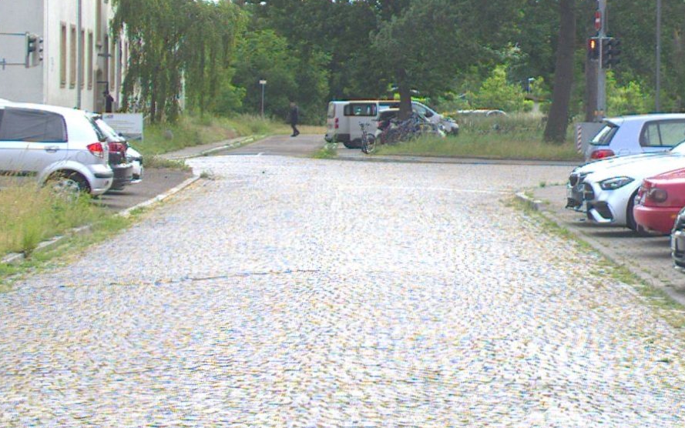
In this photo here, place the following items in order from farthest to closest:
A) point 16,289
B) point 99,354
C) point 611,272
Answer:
point 611,272
point 16,289
point 99,354

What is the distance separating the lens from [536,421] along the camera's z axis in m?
13.3

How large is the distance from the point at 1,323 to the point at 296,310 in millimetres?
2152

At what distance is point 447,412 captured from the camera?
1354cm

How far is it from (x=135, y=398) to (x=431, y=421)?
1.74m

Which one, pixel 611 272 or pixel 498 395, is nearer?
pixel 498 395

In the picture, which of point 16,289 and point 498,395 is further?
point 16,289

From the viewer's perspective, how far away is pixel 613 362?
53.4 feet

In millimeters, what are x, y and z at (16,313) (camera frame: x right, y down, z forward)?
(-2404, 729, 19644)

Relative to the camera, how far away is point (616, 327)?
19.0m

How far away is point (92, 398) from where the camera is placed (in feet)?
45.8

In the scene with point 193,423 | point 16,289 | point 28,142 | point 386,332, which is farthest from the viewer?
point 28,142

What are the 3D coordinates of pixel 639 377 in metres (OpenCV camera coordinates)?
(1.75, 0.96, 15.48)

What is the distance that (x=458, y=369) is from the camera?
15399mm

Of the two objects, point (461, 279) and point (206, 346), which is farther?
point (461, 279)

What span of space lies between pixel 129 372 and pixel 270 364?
842 millimetres

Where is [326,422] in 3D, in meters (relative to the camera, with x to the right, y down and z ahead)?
(-0.08, 1.01, 12.88)

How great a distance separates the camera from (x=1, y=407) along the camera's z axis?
1373cm

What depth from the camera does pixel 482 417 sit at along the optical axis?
1343cm

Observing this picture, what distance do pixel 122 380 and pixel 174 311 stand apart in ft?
15.0

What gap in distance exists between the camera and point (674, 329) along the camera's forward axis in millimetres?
19336

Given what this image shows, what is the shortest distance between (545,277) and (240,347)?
796 cm

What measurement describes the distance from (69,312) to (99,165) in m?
17.5
